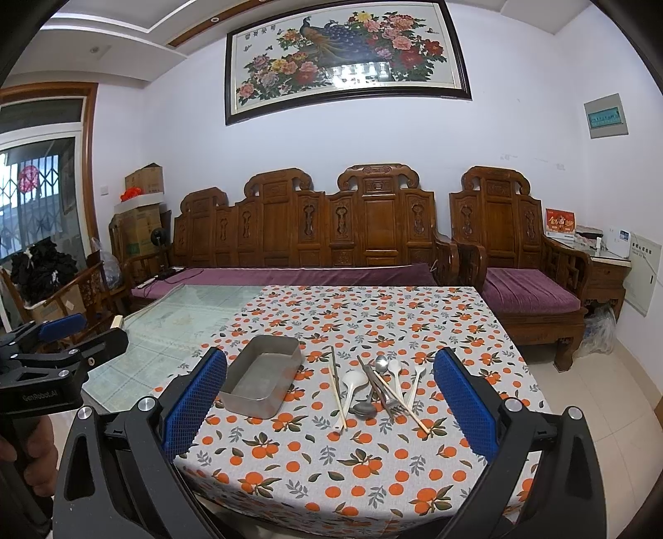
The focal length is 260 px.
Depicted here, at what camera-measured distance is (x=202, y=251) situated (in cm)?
191.5

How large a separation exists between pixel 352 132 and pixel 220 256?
133.9 cm

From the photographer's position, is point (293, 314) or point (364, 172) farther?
point (364, 172)

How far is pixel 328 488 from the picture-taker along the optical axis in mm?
274

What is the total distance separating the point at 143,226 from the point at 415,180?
2165mm

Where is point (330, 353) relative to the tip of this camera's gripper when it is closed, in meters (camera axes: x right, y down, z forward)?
(0.001, 0.142, 0.472)

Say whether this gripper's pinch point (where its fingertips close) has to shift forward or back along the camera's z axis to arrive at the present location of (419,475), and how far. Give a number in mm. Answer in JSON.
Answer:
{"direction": "forward", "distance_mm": 145}

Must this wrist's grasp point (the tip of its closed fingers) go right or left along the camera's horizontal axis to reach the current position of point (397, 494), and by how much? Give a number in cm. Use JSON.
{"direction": "right", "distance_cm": 9.2}

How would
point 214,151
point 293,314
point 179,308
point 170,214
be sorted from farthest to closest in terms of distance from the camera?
1. point 170,214
2. point 214,151
3. point 179,308
4. point 293,314

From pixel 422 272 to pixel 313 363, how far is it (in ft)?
3.322

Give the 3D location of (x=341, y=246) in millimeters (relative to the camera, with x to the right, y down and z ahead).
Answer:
(75, -212, 1634)

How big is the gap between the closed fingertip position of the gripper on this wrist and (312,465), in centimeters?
31.0

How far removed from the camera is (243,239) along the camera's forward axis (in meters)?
1.809

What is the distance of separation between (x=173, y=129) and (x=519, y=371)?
2.826m

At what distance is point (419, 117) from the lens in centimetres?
134.6

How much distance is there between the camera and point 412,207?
1.501m

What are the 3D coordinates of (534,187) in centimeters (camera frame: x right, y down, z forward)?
(141.0, -63.8, 124.9)

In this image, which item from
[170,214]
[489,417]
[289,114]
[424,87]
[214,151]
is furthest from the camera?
[170,214]

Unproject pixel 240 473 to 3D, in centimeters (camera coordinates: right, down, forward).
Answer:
(-13.7, 29.9, 29.2)

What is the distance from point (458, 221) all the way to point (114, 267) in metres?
2.579

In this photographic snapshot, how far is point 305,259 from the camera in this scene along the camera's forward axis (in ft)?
5.575

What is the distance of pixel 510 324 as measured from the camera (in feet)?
2.991

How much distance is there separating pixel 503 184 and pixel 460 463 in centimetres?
165.4

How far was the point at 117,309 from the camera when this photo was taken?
1.551 m

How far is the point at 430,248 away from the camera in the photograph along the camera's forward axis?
4.895 ft

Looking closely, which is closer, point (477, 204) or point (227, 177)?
point (477, 204)

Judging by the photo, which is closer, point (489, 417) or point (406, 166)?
point (489, 417)
